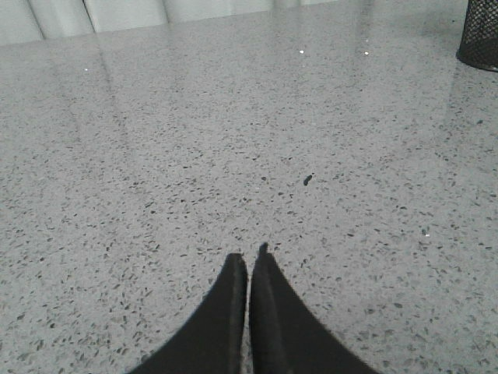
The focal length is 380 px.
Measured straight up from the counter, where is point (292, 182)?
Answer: 0.000 m
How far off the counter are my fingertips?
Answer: 0.042 m
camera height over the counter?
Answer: 0.135 m
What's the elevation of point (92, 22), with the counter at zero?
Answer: 0.019 m
